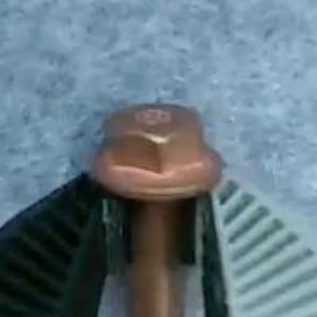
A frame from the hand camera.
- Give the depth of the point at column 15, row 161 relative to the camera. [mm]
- Its depth is about 126mm.
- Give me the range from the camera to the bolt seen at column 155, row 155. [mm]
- 111mm from the camera.
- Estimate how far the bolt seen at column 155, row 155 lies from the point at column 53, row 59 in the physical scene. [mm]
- My estimate is 25mm.
